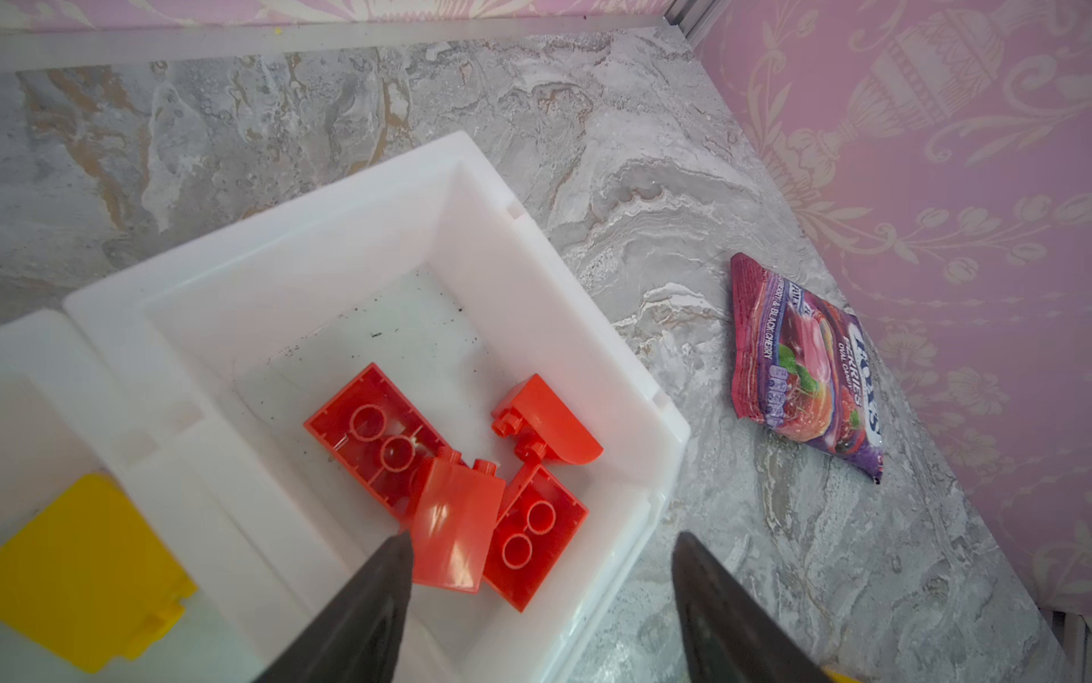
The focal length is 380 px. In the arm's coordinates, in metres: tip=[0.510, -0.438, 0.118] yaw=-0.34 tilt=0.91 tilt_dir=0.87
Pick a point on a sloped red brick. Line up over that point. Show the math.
Sloped red brick: pixel (455, 526)
Going straight down, the gripper lands at: (474, 535)
Gap right in the image ~ -0.008 m
Gap up in the image ~ 0.004 m
Image right, in the arm's axes = (cos(yaw), sin(yaw)) = (cos(-0.34), sin(-0.34)) = (0.943, -0.333)
Image up, in the arm's axes = (-sin(yaw), cos(yaw)) = (0.333, 0.943)
Move = gap right * image right + gap up * image up = -0.008 * (0.943, -0.333) + 0.004 * (0.333, 0.943) = (-0.006, 0.006) m
Goal = tip + move = (0.510, -0.438) + (-0.006, 0.006) = (0.504, -0.432) m
Distance to move = sqrt((-0.006)**2 + 0.006**2) = 0.008 m
Lined up to begin with (within 0.02 m)? 0.008 < 0.02, so yes
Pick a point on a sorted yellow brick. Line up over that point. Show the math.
Sorted yellow brick: pixel (89, 574)
Going straight down, the gripper lands at: (474, 535)
Gap right in the image ~ -0.106 m
Gap up in the image ~ -0.005 m
Image right, in the arm's axes = (cos(yaw), sin(yaw)) = (cos(-0.34), sin(-0.34)) = (0.943, -0.333)
Image up, in the arm's axes = (-sin(yaw), cos(yaw)) = (0.333, 0.943)
Move = gap right * image right + gap up * image up = -0.106 * (0.943, -0.333) + (-0.005) * (0.333, 0.943) = (-0.102, 0.031) m
Goal = tip + move = (0.510, -0.438) + (-0.102, 0.031) = (0.408, -0.407) m
Distance to move = sqrt((-0.102)**2 + 0.031**2) = 0.107 m
Lined up to begin with (within 0.02 m)? 0.107 >= 0.02, so no
